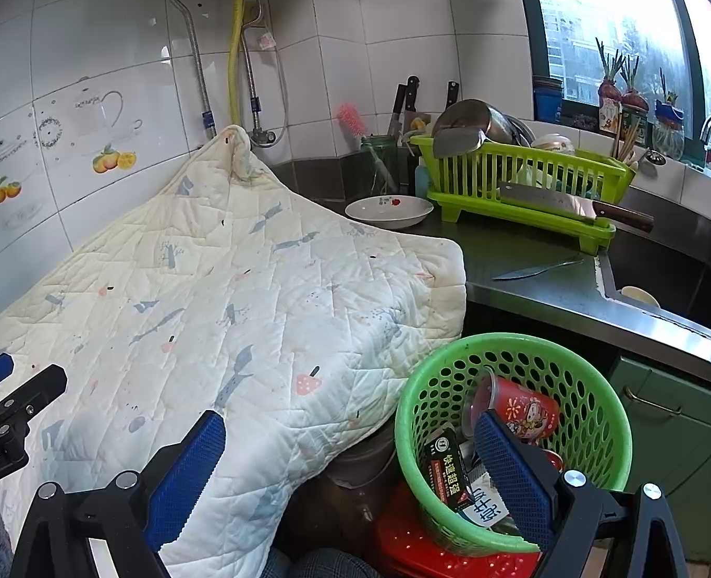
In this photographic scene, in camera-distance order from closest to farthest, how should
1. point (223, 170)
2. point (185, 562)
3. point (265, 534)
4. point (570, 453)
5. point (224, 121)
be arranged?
point (185, 562), point (265, 534), point (570, 453), point (223, 170), point (224, 121)

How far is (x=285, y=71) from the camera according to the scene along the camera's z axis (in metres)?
0.732

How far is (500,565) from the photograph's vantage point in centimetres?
30.1

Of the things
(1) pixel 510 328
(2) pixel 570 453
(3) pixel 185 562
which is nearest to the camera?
(3) pixel 185 562

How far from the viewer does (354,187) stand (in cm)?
85.7

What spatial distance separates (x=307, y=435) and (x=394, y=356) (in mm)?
165

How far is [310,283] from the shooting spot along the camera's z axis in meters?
0.463

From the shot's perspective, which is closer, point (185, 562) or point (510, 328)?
point (185, 562)

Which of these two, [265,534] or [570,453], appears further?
[570,453]

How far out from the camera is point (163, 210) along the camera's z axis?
556 mm

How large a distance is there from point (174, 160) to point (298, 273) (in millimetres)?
432

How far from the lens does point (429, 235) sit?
60.1cm

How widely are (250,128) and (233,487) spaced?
31.07 inches

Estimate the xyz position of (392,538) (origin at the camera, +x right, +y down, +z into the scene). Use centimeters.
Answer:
(5.9, 37.3, 37.5)

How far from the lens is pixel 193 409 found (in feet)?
0.908

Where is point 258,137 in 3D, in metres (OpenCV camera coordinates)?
(-0.243, -0.392, 0.732)

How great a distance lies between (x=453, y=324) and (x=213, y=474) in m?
0.359

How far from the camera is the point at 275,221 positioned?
2.062ft

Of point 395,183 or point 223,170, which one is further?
point 395,183

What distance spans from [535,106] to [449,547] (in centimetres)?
98.2

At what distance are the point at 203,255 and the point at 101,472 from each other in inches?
17.48

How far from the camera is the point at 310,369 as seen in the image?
0.315 m

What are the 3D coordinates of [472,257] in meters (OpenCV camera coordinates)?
(0.193, -0.054, 0.506)
